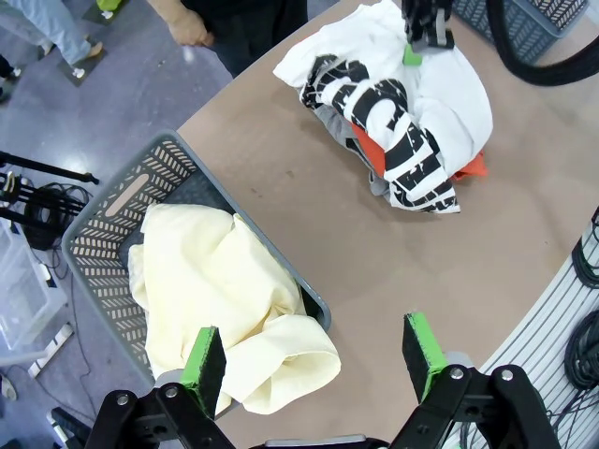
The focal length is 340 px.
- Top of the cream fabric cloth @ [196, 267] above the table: 168 millimetres
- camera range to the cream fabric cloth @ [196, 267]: 381 millimetres
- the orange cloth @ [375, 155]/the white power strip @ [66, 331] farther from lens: the white power strip
